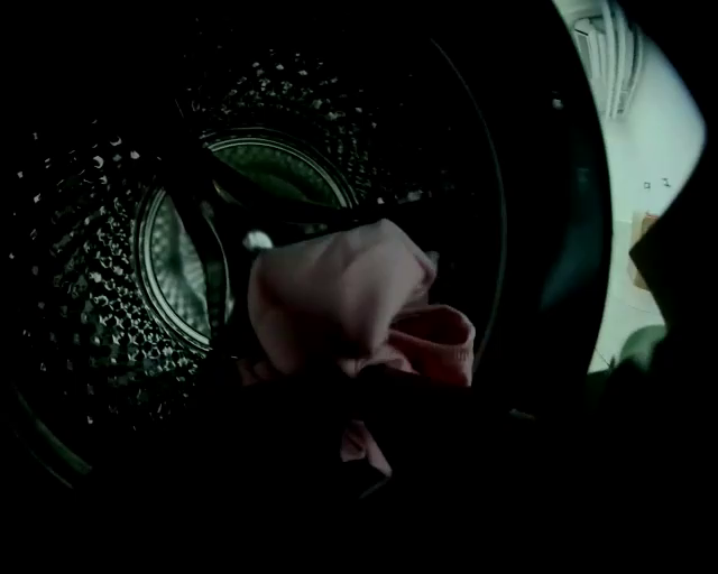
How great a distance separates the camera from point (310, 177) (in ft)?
1.208

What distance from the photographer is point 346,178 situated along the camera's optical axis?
38.6 centimetres

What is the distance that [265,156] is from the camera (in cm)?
30.3

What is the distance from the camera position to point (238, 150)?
0.267m

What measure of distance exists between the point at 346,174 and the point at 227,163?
0.274m

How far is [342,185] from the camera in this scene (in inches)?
15.65

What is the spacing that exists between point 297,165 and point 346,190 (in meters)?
0.134

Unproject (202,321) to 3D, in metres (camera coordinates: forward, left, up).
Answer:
(0.286, 0.326, -0.075)

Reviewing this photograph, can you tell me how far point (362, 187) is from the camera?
0.363 meters

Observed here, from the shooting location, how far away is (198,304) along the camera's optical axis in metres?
0.275

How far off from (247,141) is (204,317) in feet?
1.295

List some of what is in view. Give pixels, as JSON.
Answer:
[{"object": "washing machine drum", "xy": [102, 281]}, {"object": "pink garment", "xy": [338, 304]}]

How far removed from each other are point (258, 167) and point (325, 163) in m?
0.161

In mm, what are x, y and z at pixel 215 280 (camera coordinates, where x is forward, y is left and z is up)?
(281, 276, 10)

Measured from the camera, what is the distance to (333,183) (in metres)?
0.393
